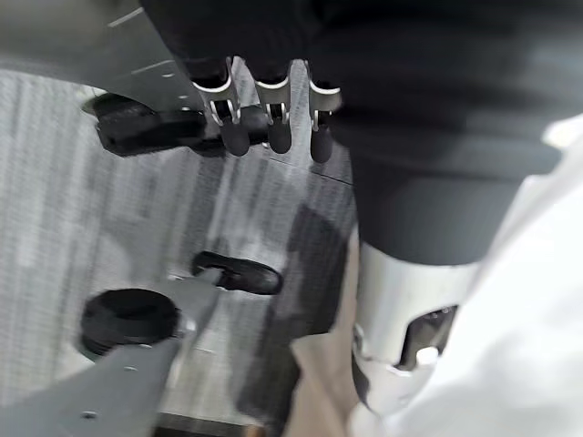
Input: is the camera less than 10 centimeters away from point (108, 64)
True or false?
Output: false
Input: Give me the range from the camera to point (140, 313). (Unit: centimetres) Tell me briefly.
Output: About 28.4 centimeters.
Input: 49 centimeters — is point (286, 227) closer than that to the camera? True or false?
Output: false
